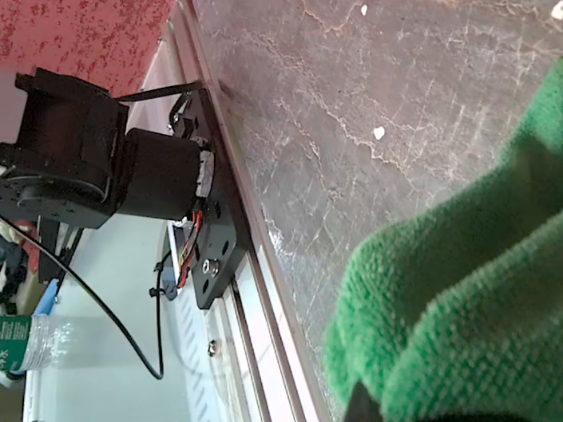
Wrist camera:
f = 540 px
Question: Range to pixel (x=291, y=410)?
Answer: Pixel (x=291, y=410) lies at roughly 0.321 metres from the camera.

Question: Distance of pixel (x=422, y=80) from camera < 0.6 metres? True or false?
Answer: true

Question: Which is further into the scene, pixel (x=247, y=10) or pixel (x=308, y=310)?
Answer: Depth comparison of pixel (x=247, y=10) and pixel (x=308, y=310): the farther is pixel (x=247, y=10).

Question: Distance from camera: which is greater, pixel (x=156, y=387) or pixel (x=61, y=159)?
Answer: Of the pair pixel (x=156, y=387) and pixel (x=61, y=159), the one farther out is pixel (x=156, y=387).

Question: Please report the distance between the lens and pixel (x=107, y=205).
Answer: From the viewpoint of this photo, pixel (x=107, y=205) is 0.410 metres away.

Question: Checking: how far is pixel (x=247, y=10) from pixel (x=107, y=205)?
Answer: Taking depth into account, pixel (x=247, y=10) and pixel (x=107, y=205) are 0.192 metres apart.

Question: What's the as-the-crow-flies distance from pixel (x=308, y=310) to pixel (x=291, y=410)?
Answer: distance from pixel (x=308, y=310) to pixel (x=291, y=410) is roughly 0.049 metres

